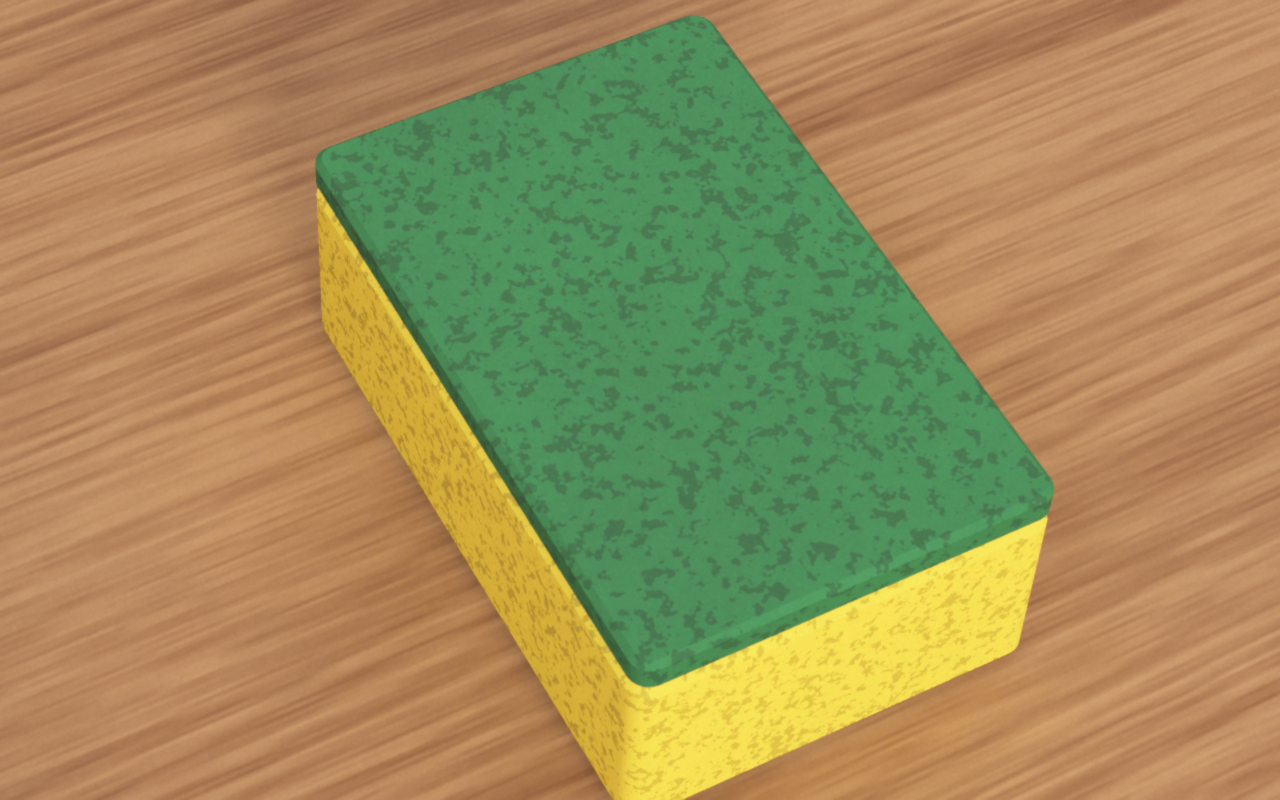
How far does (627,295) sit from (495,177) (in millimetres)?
29

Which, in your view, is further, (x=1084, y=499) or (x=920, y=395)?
(x=1084, y=499)

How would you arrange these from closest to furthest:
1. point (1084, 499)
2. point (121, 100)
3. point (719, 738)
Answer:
1. point (719, 738)
2. point (1084, 499)
3. point (121, 100)

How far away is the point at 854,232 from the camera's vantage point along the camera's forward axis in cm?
50.8

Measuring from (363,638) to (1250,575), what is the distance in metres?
0.132

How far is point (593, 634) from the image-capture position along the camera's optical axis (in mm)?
473

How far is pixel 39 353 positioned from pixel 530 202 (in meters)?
0.085

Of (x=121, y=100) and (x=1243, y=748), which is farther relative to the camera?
(x=121, y=100)

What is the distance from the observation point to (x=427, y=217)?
19.94 inches

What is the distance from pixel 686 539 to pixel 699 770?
1.43 inches

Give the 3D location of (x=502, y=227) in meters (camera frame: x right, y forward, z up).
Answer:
(-0.020, 0.506, 0.025)

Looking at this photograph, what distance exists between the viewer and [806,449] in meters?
0.484

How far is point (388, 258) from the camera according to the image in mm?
501

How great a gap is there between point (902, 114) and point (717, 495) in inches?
4.72

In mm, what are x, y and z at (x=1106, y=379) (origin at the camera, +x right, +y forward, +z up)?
(72, 545, 3)

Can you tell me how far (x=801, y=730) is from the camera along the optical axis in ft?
1.627

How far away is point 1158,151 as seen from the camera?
1.885ft

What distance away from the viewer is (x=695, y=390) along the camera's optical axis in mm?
489

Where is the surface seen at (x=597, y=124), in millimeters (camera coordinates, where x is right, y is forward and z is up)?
(-6, 519, 41)

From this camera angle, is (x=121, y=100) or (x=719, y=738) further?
(x=121, y=100)

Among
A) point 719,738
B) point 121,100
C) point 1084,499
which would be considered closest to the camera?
point 719,738

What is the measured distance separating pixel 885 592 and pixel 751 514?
0.021m

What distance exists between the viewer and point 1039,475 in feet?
1.585
